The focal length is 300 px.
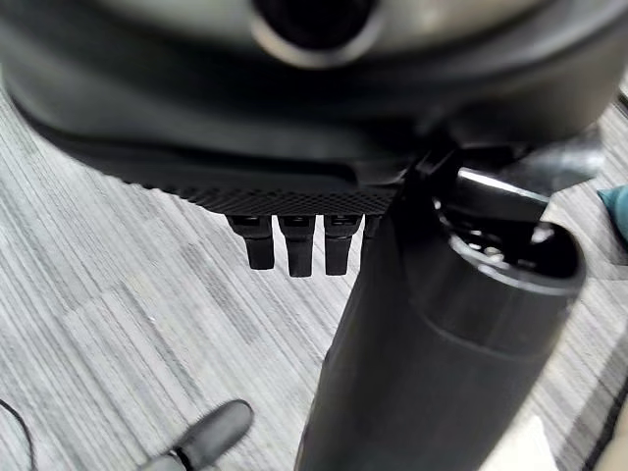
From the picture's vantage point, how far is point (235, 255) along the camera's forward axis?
663 millimetres

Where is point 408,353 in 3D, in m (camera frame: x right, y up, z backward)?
(0.017, -0.022, -0.062)

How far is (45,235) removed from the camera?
0.643 metres

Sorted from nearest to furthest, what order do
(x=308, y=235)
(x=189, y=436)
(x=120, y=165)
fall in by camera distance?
1. (x=120, y=165)
2. (x=308, y=235)
3. (x=189, y=436)

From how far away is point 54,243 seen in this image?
638mm

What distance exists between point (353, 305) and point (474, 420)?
0.036 metres

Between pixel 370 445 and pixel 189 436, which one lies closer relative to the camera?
pixel 370 445

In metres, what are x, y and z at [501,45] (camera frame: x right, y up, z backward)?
(0.023, 0.027, -0.040)

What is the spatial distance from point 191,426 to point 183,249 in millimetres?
350

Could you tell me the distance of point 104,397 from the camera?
55.5cm

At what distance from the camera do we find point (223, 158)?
58mm

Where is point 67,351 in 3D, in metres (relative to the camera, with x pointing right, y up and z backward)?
(-0.504, -0.202, -0.573)

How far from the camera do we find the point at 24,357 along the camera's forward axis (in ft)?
1.838

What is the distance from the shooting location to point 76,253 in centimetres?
63.7

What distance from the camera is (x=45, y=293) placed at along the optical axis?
1.981 feet

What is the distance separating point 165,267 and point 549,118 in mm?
713

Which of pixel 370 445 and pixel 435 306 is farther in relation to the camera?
pixel 370 445

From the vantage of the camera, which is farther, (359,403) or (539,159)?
(359,403)

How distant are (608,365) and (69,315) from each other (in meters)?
1.239

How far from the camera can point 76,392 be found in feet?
1.812

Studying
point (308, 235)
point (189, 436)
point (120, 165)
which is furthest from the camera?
point (189, 436)

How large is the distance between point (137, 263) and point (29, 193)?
1.011 ft

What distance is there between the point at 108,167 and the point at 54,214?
0.819m
